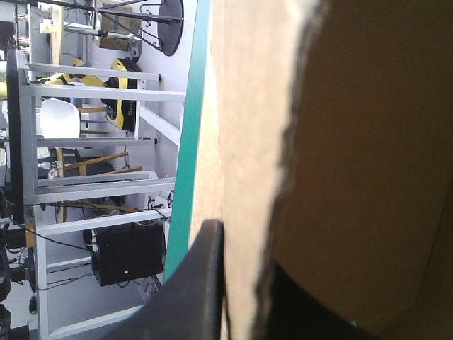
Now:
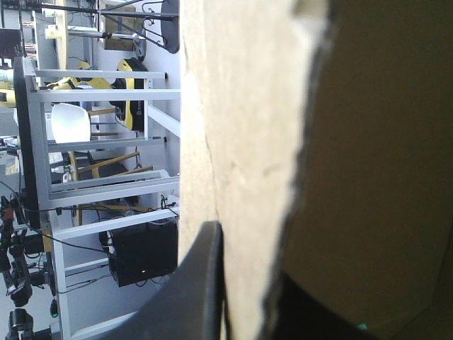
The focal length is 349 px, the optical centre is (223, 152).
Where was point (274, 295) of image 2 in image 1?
on the gripper
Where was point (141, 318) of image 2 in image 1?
on the gripper
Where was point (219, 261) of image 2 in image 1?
on the gripper
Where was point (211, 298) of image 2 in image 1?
on the gripper
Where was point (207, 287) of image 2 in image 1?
on the gripper
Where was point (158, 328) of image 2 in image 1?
on the gripper
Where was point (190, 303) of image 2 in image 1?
on the gripper
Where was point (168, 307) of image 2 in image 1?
on the gripper
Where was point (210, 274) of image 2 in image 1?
on the gripper
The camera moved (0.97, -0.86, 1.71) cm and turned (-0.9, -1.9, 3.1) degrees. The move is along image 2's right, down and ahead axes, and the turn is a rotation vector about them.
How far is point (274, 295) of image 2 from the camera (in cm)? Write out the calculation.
Match in image 1: it moves with the camera, so can't triangulate
Estimated depth: about 7.2 cm
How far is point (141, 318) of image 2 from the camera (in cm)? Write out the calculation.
Match in image 1: it moves with the camera, so can't triangulate
Estimated depth: about 6.5 cm
